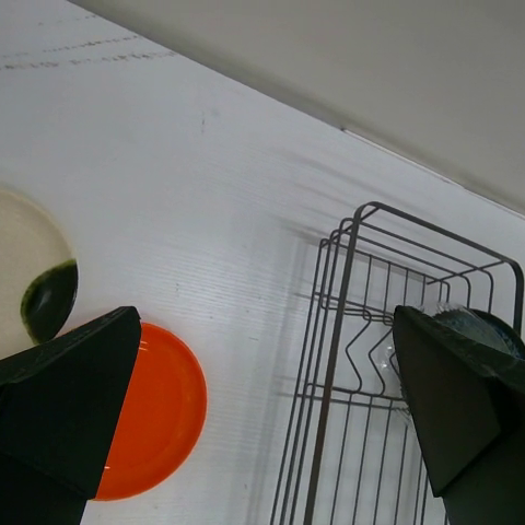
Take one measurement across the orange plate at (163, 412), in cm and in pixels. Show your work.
Real size ≈ 13.5 cm
Opposite edges: (141, 491), (181, 341)
Size in pixels = √((181 − 141)² + (491 − 341)²) = 155 px
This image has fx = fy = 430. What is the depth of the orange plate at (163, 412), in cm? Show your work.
Distance from the camera = focal length × real size / size in pixels = 430 × 13.5 / 155 = 37.5 cm
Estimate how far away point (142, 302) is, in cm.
40.2
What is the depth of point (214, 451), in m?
0.420
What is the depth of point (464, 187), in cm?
64.2
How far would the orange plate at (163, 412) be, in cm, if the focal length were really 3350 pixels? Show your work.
Distance from the camera = focal length × real size / size in pixels = 3350 × 13.5 / 155 = 291.8 cm
